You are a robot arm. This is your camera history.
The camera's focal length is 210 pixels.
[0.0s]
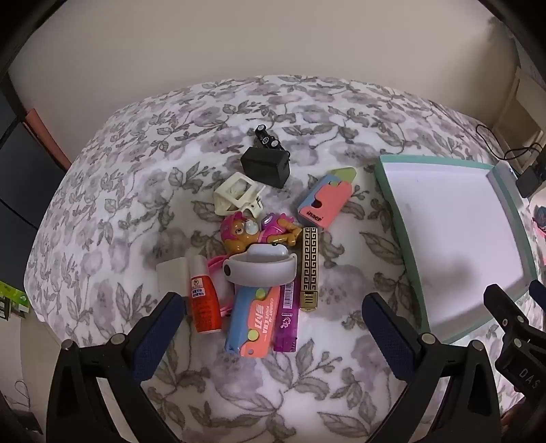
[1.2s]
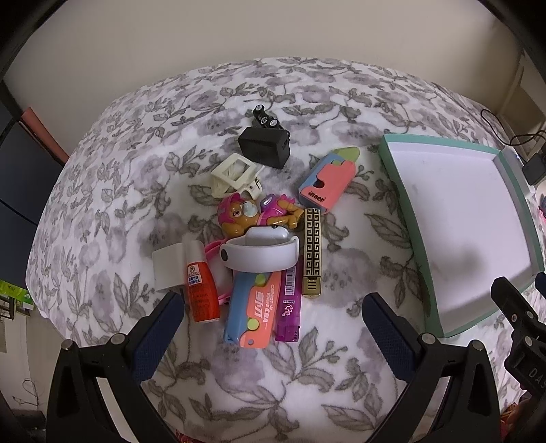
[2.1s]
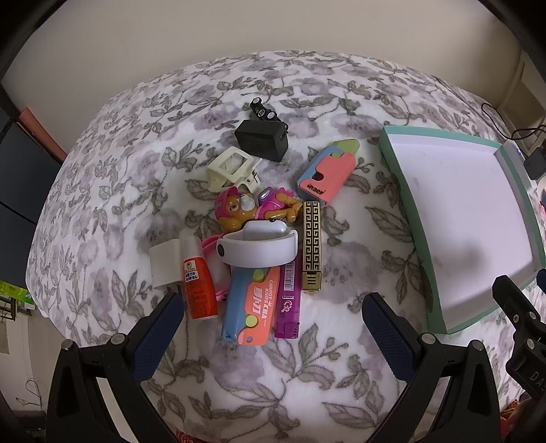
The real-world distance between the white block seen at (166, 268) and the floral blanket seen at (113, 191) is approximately 21 cm.
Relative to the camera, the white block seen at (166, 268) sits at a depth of 18 cm.
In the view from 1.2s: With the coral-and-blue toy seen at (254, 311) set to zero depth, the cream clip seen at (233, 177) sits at 5 cm.
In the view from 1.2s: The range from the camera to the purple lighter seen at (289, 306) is 17 cm.
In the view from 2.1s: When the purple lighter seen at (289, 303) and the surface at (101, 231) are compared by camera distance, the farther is the surface at (101, 231).
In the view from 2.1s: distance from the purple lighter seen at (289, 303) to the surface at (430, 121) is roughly 33 cm
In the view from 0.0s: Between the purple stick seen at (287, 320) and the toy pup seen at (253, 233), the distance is 9 cm.
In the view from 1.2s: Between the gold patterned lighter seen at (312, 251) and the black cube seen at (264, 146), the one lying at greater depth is the black cube.
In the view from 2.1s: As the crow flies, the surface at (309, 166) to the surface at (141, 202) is 22 cm.
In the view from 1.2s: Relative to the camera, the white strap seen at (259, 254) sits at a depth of 15 cm.
